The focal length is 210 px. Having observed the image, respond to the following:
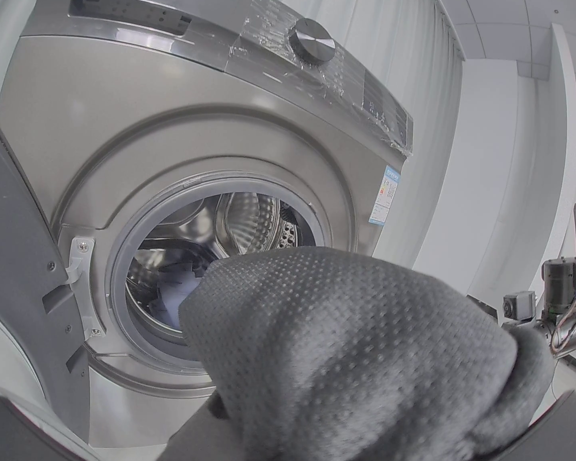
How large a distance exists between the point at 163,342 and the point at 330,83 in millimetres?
441

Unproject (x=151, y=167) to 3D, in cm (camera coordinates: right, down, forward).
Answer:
(-13.0, -6.0, 17.2)

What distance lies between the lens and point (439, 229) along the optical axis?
2.039 meters

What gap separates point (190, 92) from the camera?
15.9 cm

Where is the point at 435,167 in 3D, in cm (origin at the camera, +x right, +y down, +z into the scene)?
(149.5, -63.5, 180.6)

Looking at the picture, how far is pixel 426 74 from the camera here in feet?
4.145

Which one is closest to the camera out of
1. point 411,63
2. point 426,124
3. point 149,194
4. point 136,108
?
point 136,108

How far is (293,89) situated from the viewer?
0.208 meters

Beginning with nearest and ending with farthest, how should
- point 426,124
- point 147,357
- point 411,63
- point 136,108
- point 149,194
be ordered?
point 136,108
point 149,194
point 147,357
point 411,63
point 426,124

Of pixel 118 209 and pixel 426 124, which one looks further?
pixel 426 124

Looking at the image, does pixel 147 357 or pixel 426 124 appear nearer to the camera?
pixel 147 357

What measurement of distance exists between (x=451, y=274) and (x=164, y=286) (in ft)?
8.452

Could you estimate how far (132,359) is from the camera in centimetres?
21.4

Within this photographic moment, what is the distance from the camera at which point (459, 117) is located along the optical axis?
1.834 m

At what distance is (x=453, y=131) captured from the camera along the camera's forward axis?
1855 mm

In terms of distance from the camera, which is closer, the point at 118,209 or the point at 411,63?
the point at 118,209

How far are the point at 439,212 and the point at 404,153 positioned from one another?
7.384 ft

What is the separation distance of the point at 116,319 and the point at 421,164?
2104mm

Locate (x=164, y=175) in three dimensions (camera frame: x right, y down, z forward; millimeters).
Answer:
(-121, -54, 181)

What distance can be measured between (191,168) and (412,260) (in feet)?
8.454

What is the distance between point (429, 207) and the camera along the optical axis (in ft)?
6.525

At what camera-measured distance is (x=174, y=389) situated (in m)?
0.265

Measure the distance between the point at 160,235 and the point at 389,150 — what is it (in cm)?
52.9
